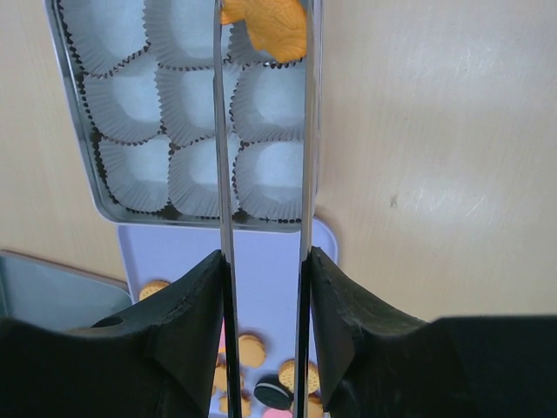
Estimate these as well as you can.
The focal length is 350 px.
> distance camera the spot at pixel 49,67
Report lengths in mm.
299 mm.
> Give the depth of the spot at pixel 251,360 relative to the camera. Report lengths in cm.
About 38.4 cm from the camera.
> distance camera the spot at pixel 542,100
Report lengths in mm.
That's 254 mm.
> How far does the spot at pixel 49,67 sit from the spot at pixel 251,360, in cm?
Close to 35.0 cm.
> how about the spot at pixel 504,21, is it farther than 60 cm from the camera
No
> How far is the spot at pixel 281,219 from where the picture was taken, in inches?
The depth is 12.2 in.
